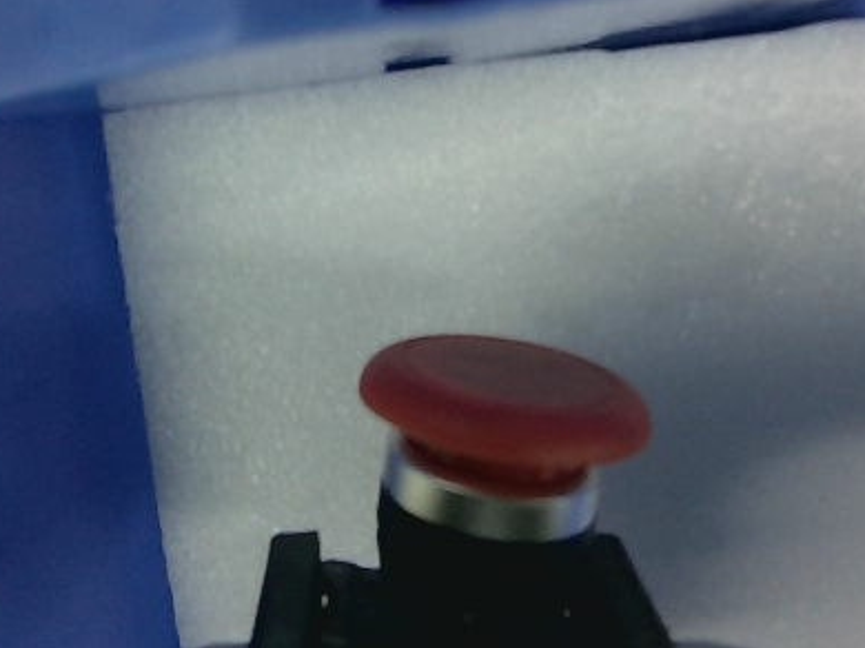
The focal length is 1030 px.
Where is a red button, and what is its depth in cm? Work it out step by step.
Pixel: (506, 416)
Edge pixels: (359, 384), (641, 447)
Size in pixels = √((641 - 359)² + (447 - 384)²) = 289 px
Physical size ≈ 4.0 cm
Distance = focal length · physical size / size in pixels = 1030 · 4.0 / 289 = 14.3 cm
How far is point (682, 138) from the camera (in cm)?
17.9
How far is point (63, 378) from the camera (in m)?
0.17
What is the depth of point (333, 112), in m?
0.18
